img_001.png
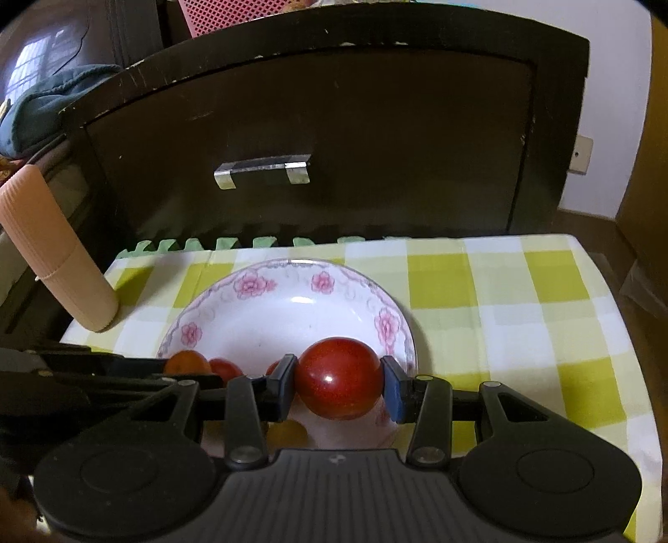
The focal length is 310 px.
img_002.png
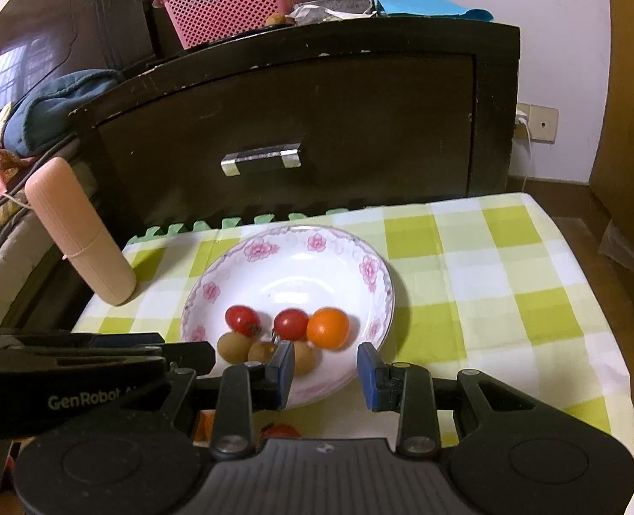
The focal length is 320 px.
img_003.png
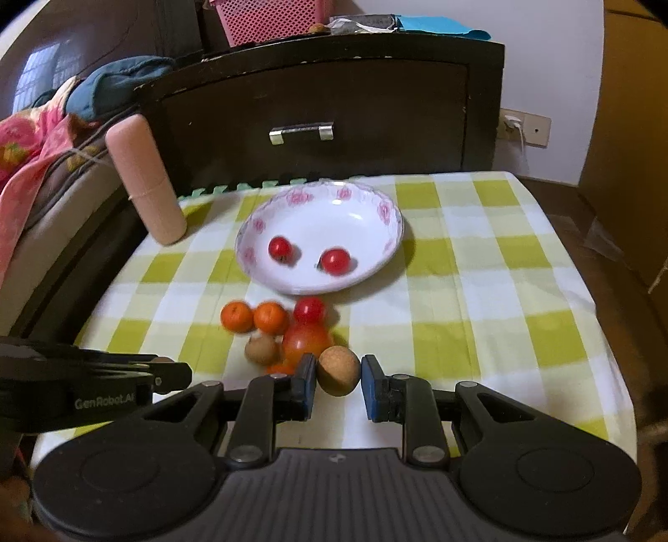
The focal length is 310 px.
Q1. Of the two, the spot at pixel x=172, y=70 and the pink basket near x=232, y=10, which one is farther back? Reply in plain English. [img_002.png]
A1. Between the spot at pixel x=172, y=70 and the pink basket near x=232, y=10, the object deeper in the scene is the pink basket near x=232, y=10.

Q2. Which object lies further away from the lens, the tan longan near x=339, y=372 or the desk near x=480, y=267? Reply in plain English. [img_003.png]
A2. Of the tan longan near x=339, y=372 and the desk near x=480, y=267, the one farther from the camera is the desk.

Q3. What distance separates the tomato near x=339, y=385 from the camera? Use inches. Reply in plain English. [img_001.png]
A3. Looking through the camera, the tomato near x=339, y=385 is about 4.7 inches away.

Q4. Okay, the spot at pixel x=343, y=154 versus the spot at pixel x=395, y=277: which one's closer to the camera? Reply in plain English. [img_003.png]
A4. Comparing how far the spot at pixel x=343, y=154 and the spot at pixel x=395, y=277 are from the camera, the nearer is the spot at pixel x=395, y=277.

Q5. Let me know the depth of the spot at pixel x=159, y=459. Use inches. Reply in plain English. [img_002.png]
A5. Looking through the camera, the spot at pixel x=159, y=459 is about 1.8 inches away.

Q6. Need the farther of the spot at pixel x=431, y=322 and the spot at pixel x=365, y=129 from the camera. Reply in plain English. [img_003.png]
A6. Comparing the spot at pixel x=365, y=129 and the spot at pixel x=431, y=322, the more distant object is the spot at pixel x=365, y=129.

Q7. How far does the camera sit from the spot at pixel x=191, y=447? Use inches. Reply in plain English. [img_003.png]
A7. The spot at pixel x=191, y=447 has a depth from the camera of 2.2 inches.

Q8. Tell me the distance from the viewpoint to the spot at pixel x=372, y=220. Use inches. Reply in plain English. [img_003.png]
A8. The estimated depth of the spot at pixel x=372, y=220 from the camera is 13.8 inches.

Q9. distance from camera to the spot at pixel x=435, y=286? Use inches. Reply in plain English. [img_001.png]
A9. From the lens, the spot at pixel x=435, y=286 is about 9.6 inches away.

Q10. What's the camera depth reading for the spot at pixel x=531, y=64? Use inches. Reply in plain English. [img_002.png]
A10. The image puts the spot at pixel x=531, y=64 at a depth of 19.2 inches.

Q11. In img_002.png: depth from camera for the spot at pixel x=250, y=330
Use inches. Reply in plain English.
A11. The camera sees the spot at pixel x=250, y=330 at a depth of 9.9 inches.

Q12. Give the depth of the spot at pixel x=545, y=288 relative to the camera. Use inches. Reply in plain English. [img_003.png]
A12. The spot at pixel x=545, y=288 appears at a camera distance of 10.4 inches.

